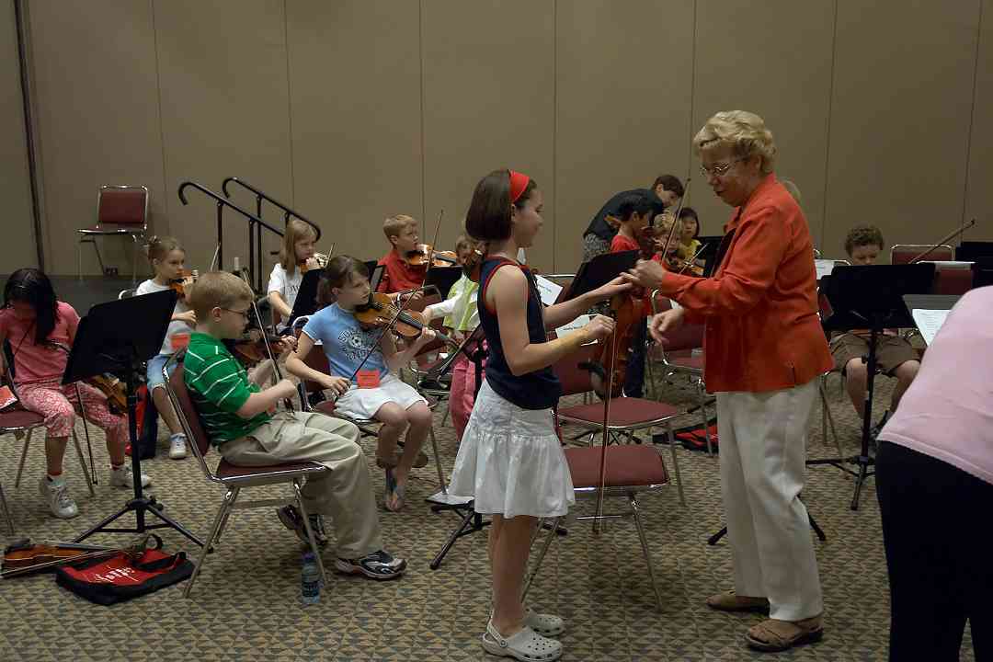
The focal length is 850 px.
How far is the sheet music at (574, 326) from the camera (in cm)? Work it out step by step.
Edges: (556, 335), (593, 315)
Real size ≈ 22.1 cm
Size in pixels = √((593 - 556)² + (335 - 315)²) = 42 px
Distance = focal length × real size / size in pixels = 850 × 22.1 / 42 = 447.3 cm
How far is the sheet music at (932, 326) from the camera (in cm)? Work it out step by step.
Edges: (911, 311), (950, 311)
Real size ≈ 12.8 cm
Size in pixels = 950 - 911 = 39 px
Distance = focal length × real size / size in pixels = 850 × 12.8 / 39 = 279.0 cm
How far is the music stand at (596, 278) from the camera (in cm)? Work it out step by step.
Edges: (563, 296), (639, 258)
Real size ≈ 29.9 cm
Size in pixels = √((639 - 563)² + (296 - 258)²) = 85 px
Distance = focal length × real size / size in pixels = 850 × 29.9 / 85 = 299.0 cm
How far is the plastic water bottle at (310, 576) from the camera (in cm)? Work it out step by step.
Edges: (310, 551), (310, 603)
Real size ≈ 18.5 cm
Size in pixels = 603 - 551 = 52 px
Distance = focal length × real size / size in pixels = 850 × 18.5 / 52 = 302.4 cm
